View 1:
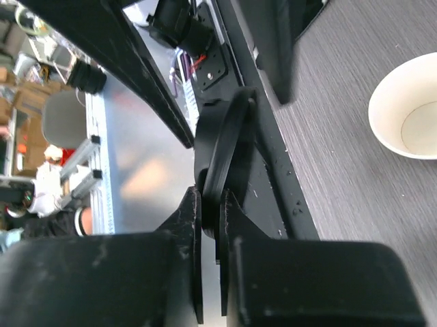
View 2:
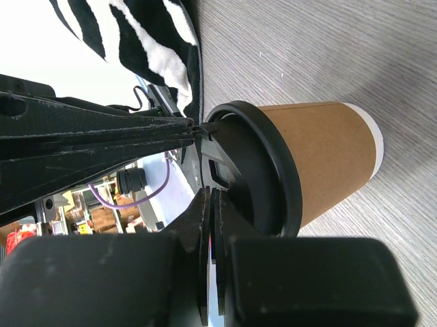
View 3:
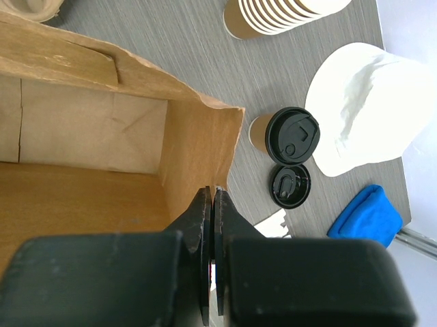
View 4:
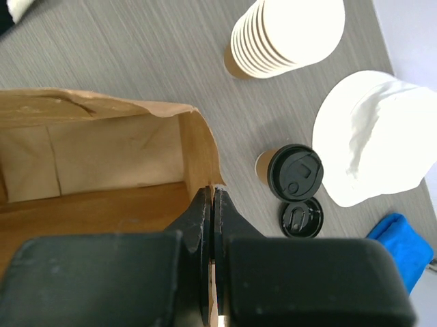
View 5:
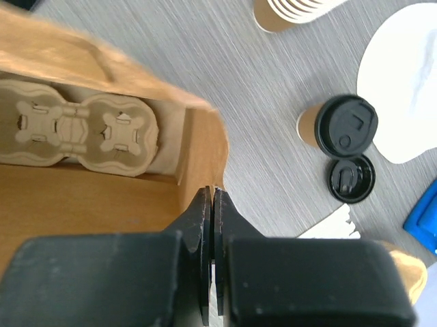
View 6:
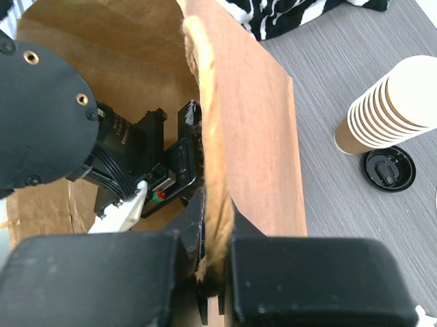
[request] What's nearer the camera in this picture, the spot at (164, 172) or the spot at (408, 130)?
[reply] The spot at (164, 172)
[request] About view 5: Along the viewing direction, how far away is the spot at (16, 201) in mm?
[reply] 256 mm
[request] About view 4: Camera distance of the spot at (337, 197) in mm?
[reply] 519 mm
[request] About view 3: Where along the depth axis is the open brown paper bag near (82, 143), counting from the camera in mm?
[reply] 374 mm
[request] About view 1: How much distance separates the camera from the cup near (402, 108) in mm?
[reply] 276 mm
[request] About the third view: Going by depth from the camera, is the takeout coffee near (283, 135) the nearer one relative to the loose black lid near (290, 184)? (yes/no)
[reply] Yes
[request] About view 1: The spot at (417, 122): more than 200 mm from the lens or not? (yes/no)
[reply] Yes
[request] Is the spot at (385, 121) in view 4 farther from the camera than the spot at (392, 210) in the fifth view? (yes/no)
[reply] No
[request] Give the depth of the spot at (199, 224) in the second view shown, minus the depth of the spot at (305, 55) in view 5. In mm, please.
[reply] -333 mm
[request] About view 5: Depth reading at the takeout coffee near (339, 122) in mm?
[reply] 341 mm
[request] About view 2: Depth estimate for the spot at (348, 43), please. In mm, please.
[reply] 169 mm
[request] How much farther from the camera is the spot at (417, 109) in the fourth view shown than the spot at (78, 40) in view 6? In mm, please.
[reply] 141 mm
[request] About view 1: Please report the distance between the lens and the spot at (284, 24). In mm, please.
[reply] 105 mm
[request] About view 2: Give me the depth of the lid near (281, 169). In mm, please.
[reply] 116 mm
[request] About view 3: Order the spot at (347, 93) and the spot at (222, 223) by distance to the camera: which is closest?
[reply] The spot at (222, 223)
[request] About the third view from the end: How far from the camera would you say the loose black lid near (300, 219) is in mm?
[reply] 505 mm
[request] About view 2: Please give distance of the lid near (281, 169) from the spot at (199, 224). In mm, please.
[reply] 45 mm
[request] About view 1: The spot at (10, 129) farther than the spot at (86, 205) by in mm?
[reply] 2204 mm
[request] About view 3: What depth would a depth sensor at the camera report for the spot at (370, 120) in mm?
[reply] 427 mm
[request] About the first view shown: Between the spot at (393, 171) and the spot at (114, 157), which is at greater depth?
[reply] The spot at (114, 157)
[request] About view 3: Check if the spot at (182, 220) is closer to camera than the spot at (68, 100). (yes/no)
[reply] Yes
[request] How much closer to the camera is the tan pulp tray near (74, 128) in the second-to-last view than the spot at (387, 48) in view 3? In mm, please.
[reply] 187 mm
